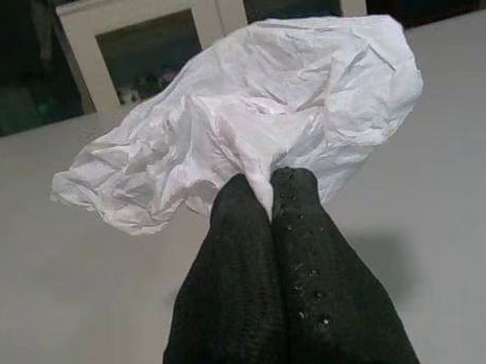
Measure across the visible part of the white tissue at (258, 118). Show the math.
Actual size ≈ 11.5 cm
Endpoints: (74, 161), (421, 81)
Apparent size = sqrt((421 - 74)^2 + (161 - 81)^2) = 356 px
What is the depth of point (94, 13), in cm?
92.4
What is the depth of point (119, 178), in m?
0.139
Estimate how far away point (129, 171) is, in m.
0.137
